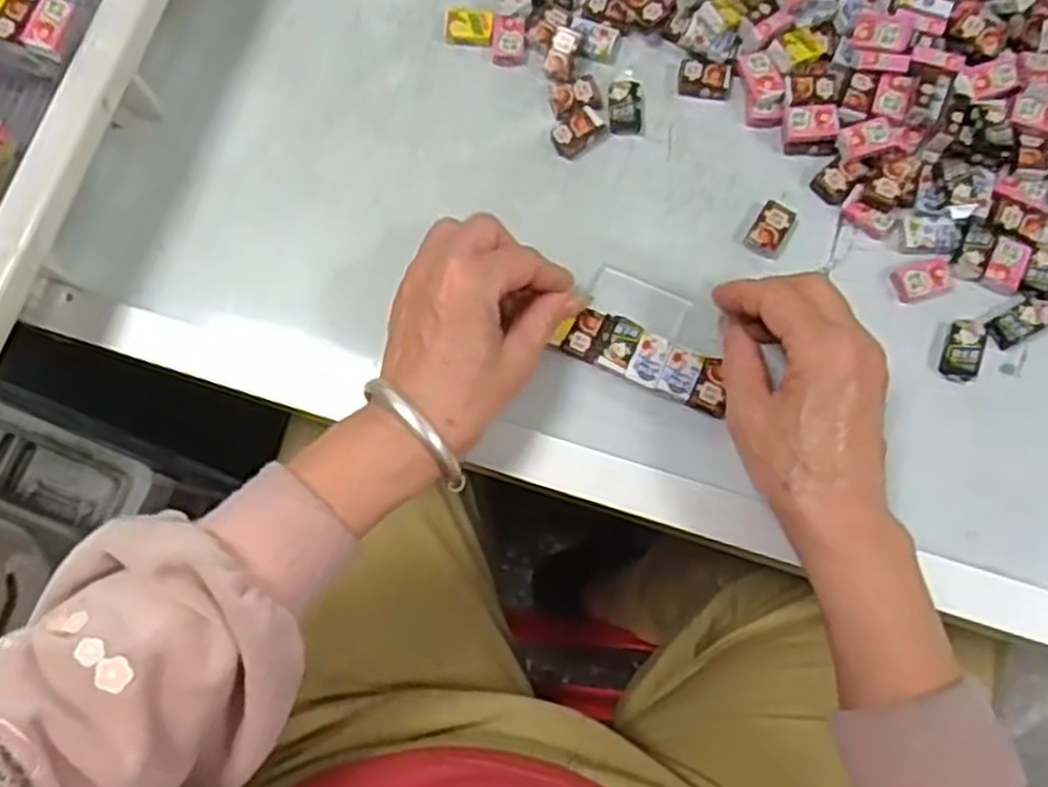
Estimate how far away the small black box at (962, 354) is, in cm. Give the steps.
Endpoints: (972, 320), (955, 381)
Physical span ≈ 3.2 cm
Apparent span = sqrt((972 - 955)^2 + (381 - 320)^2) = 63 px
Focal length ≈ 840 px
Distance from the camera = focal length * physical span / apparent span = 840 * 3.2 / 63 = 42.7 cm
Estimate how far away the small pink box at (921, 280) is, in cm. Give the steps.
Endpoints: (893, 286), (951, 269)
Physical span ≈ 3.0 cm
Apparent span = sqrt((951 - 893)^2 + (286 - 269)^2) = 60 px
Distance from the camera = focal length * physical span / apparent span = 840 * 3.0 / 60 = 42.0 cm
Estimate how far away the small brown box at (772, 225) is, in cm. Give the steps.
Endpoints: (784, 204), (757, 253)
Physical span ≈ 2.9 cm
Apparent span = sqrt((784 - 757)^2 + (253 - 204)^2) = 56 px
Distance from the camera = focal length * physical span / apparent span = 840 * 2.9 / 56 = 43.5 cm
